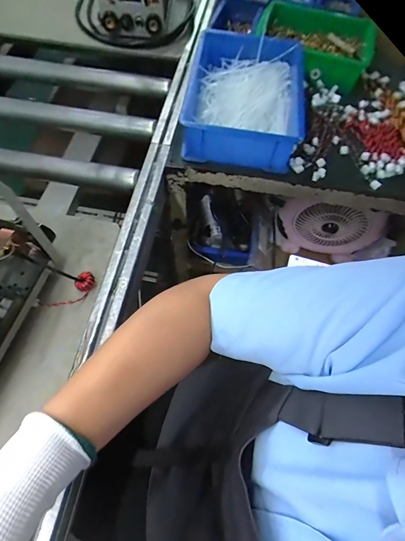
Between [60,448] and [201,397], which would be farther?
[201,397]

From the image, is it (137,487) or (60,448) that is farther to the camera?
(137,487)

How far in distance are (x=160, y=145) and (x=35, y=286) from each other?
0.360m

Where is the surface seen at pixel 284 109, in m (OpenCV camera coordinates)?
(0.161, -0.315, 0.613)

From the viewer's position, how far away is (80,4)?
78.1 cm

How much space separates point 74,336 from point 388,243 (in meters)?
0.869

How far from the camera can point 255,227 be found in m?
0.931

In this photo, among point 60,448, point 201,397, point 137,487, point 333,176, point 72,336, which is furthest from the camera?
point 333,176

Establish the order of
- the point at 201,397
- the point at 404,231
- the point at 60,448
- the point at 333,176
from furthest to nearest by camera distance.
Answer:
the point at 404,231
the point at 333,176
the point at 201,397
the point at 60,448

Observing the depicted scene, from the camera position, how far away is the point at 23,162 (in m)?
0.607

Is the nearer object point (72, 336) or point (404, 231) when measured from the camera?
point (72, 336)

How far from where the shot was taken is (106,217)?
34.67 inches

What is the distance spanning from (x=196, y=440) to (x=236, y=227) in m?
0.593

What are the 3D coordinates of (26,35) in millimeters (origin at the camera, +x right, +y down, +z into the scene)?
(-473, -629, 840)

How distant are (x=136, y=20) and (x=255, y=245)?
0.642 m

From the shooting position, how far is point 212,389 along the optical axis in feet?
1.561

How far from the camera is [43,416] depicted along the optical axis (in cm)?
19.4

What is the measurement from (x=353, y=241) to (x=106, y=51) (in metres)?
0.861

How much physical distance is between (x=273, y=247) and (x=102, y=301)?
0.655 meters

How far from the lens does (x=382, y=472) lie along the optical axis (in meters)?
0.182

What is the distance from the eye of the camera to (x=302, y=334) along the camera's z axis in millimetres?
236

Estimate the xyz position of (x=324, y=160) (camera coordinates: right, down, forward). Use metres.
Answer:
(0.231, -0.209, 0.596)

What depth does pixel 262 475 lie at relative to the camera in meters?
0.245
